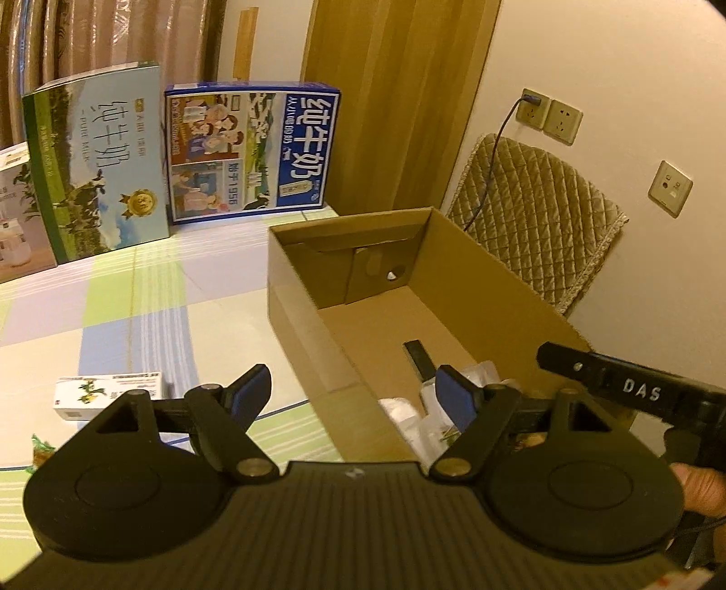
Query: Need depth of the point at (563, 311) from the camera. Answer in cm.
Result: 64.5 centimetres
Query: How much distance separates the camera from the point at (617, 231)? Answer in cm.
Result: 52.7 centimetres
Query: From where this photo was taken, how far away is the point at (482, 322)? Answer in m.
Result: 0.382 metres
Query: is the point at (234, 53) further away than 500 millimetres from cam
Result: Yes
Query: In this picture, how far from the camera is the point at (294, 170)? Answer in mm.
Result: 549 millimetres
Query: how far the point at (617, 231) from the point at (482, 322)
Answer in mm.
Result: 436 millimetres
